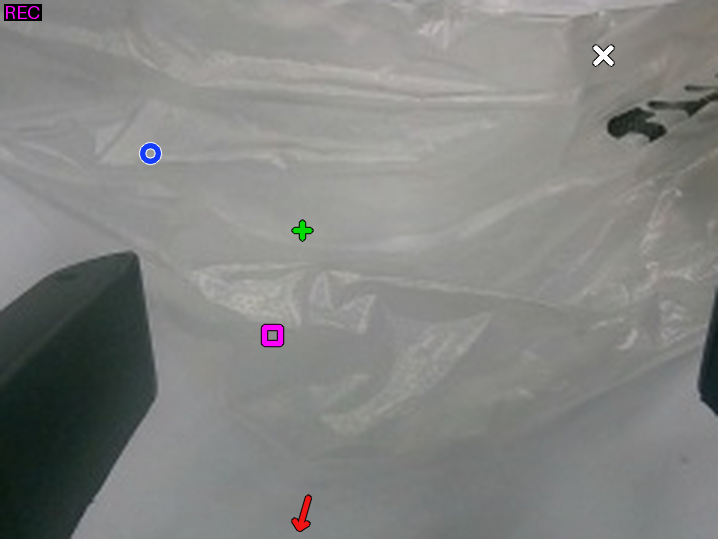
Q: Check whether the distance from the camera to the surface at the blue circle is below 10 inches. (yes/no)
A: Yes
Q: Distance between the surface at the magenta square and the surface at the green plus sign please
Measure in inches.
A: Close to 1.8 inches.
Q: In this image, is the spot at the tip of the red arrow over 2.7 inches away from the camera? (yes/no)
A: Yes
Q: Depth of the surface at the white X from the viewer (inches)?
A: Looks like 5.2 inches.
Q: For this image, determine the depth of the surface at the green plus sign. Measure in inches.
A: I'd say 6.5 inches.
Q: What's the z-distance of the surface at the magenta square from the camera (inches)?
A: Looks like 4.9 inches.
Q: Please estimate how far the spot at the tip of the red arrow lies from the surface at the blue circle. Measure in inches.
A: Estimated: 3.6 inches.
